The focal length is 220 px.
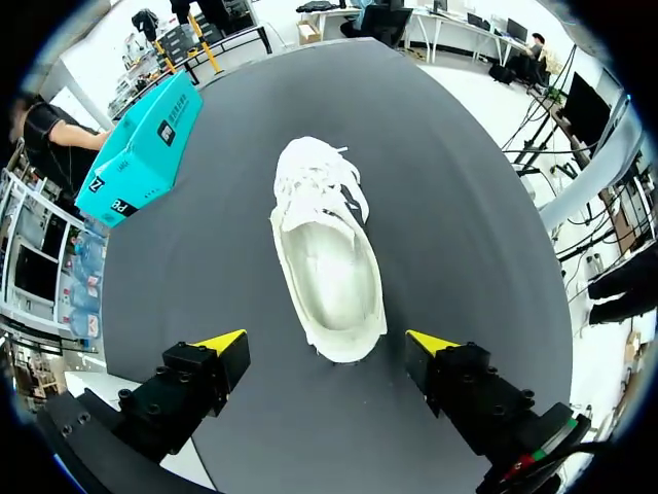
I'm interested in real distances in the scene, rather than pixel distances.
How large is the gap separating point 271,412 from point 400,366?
17.0 cm

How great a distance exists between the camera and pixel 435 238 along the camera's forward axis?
26.1cm

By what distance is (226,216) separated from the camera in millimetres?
317

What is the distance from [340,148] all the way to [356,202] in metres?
0.112

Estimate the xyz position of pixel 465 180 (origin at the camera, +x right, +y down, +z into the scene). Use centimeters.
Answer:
(22.0, -11.4, 28.2)

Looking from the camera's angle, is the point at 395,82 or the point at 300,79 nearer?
the point at 395,82

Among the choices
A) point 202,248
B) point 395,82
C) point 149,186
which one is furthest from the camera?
point 395,82

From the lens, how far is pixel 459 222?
263 millimetres

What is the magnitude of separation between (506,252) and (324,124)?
380 mm

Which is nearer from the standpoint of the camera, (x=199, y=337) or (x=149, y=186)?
(x=199, y=337)

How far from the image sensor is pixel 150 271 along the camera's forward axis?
1.015ft

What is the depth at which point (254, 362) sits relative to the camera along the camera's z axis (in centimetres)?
24.0

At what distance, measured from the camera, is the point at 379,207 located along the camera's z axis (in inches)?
11.24

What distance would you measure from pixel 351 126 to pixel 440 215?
226 mm

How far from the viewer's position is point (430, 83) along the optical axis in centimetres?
38.6

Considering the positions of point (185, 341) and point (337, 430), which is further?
point (185, 341)

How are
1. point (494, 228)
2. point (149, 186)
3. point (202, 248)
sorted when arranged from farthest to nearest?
1. point (149, 186)
2. point (202, 248)
3. point (494, 228)

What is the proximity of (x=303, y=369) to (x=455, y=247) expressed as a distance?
0.248 m

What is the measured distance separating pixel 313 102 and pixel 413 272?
0.403 m

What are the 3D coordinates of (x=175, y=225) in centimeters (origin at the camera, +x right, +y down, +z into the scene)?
(-28.4, -4.9, 33.2)

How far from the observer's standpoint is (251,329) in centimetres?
25.4

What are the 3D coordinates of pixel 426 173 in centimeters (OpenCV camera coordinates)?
(15.2, -12.1, 29.4)

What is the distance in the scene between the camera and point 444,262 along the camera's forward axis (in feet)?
0.816
